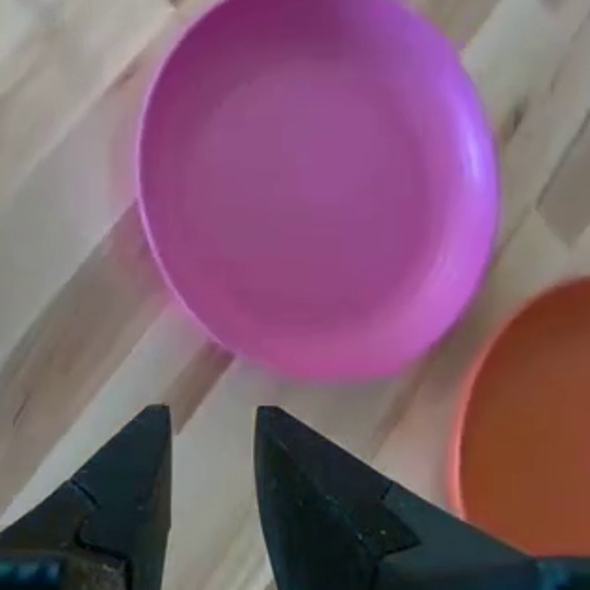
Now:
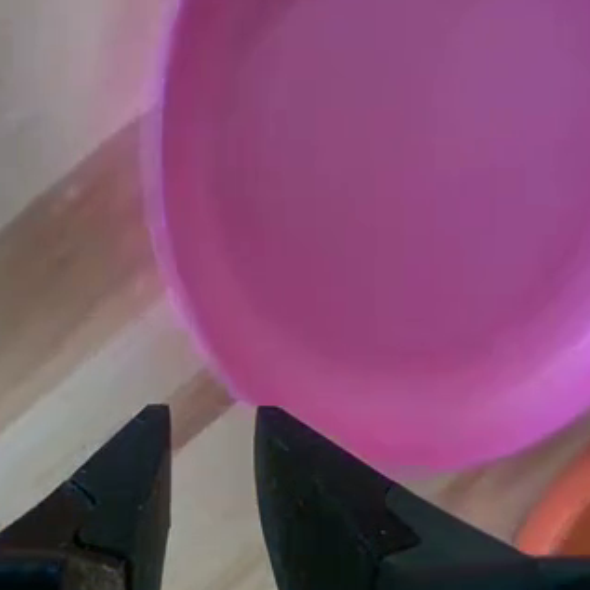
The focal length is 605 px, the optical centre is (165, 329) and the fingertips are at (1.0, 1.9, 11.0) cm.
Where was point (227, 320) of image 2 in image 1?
[212, 306]
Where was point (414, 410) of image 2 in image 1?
[344, 347]
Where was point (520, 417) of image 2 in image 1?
[410, 333]
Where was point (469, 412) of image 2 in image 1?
[379, 339]
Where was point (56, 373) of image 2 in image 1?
[114, 362]
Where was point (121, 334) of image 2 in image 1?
[148, 332]
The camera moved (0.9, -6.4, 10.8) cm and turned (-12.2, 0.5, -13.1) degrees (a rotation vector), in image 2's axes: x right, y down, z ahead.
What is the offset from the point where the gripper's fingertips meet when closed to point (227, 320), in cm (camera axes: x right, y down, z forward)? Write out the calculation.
Same point in image 1: (212, 306)
Lens distortion: small
Without the rotation = (212, 306) rotated by (12.2, -0.5, 13.1) degrees = (227, 186)
Parallax in y = 186 − 320 = -134 px
Pixels from centre = 186 − 329 = -143 px
Depth = (focal length × move down − pixels from centre × move ahead) / parallax = (605 × (-6.4) − (-143) × 10.8) / (-134) = (-3872 − (-1544.4)) / (-134) = -2327.6 / (-134) = 17.4 cm
Right of the camera = (x − centre x) × depth / focal length = (227 − 165) × 17.4 / 605 = 1.8 cm
Down from the camera = (y − centre y) × depth / focal length = (320 − 329) × 17.4 / 605 = -0.3 cm
Offset = (right, down, depth) − fingertips = (1.8, -0.3, 17.4) − (1.0, 1.9, 11.0) = (0.8, -2.2, 6.4) cm
Would the fingertips close on that exact spot? no
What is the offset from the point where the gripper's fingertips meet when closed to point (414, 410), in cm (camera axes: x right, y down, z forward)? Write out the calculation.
Same point in image 1: (344, 347)
Lens distortion: small
Without the rotation = (344, 347) rotated by (12.2, -0.5, 13.1) degrees = (346, 258)
Parallax in y = 258 − 410 = -152 px
Pixels from centre = 258 − 329 = -71 px
Depth = (focal length × move down − pixels from centre × move ahead) / parallax = (605 × (-6.4) − (-71) × 10.8) / (-152) = (-3872 − (-766.8)) / (-152) = -3105.2 / (-152) = 20.4 cm
Right of the camera = (x − centre x) × depth / focal length = (414 − 165) × 20.4 / 605 = 8.4 cm
Down from the camera = (y − centre y) × depth / focal length = (410 − 329) × 20.4 / 605 = 2.7 cm
Offset = (right, down, depth) − fingertips = (8.4, 2.7, 20.4) − (1.0, 1.9, 11.0) = (7.4, 0.8, 9.4) cm
Would the fingertips close on that exact spot? no
